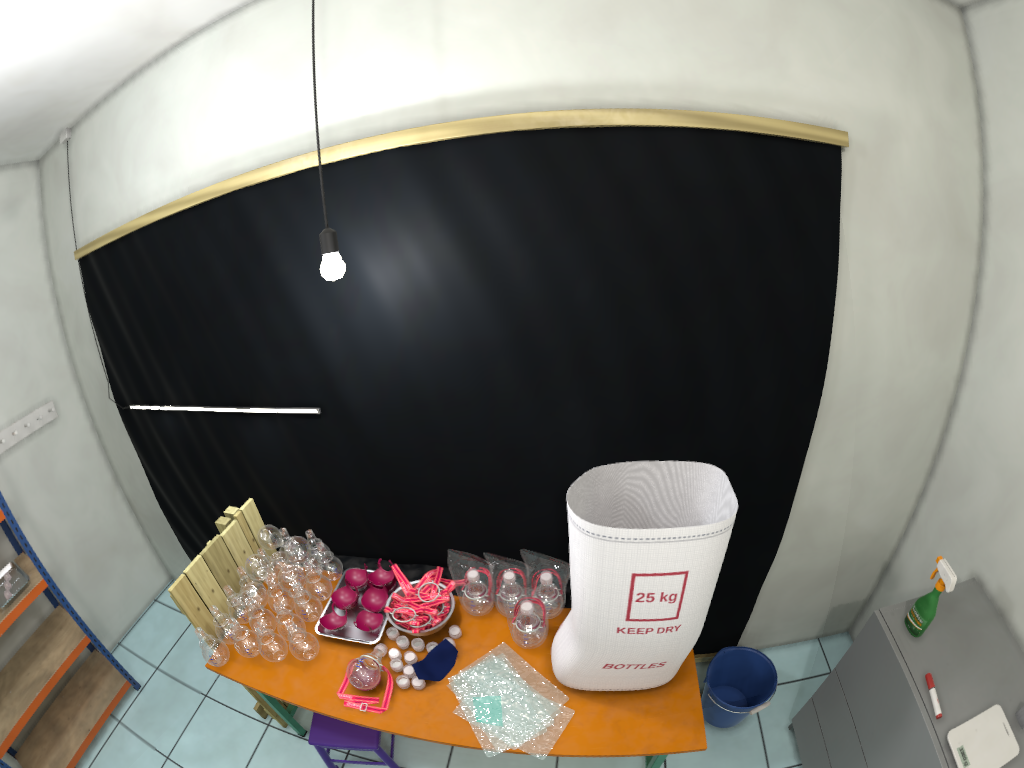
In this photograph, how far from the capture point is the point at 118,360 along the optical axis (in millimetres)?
1325

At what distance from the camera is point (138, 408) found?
1.387 meters

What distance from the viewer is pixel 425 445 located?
1.237 m

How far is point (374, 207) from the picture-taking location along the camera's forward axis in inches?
38.91

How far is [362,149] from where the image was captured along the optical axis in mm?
916

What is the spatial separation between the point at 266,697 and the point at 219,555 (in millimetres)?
556

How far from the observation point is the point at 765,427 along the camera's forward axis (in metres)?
1.065

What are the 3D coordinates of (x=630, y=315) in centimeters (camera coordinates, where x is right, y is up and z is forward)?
(28.1, 16.2, 100.6)

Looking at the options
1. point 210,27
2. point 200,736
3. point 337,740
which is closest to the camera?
point 210,27

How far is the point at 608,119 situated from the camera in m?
0.825

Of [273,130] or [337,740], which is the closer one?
[273,130]

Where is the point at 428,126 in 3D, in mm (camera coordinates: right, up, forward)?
(-193, 594, 880)

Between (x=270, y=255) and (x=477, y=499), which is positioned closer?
(x=270, y=255)

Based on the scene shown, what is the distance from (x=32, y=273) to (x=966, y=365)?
385.2 cm

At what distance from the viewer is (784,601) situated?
135.5 centimetres

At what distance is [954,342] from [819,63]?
0.946 meters

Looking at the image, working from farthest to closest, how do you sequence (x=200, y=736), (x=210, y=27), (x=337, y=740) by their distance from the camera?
(x=200, y=736) → (x=337, y=740) → (x=210, y=27)

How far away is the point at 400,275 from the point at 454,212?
0.212 metres

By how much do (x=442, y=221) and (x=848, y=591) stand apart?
2037 mm

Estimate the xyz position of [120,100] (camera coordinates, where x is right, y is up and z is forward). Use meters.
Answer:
(-1.471, 1.065, 0.918)

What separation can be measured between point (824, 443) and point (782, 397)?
0.265 m

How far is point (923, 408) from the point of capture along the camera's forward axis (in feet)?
3.224
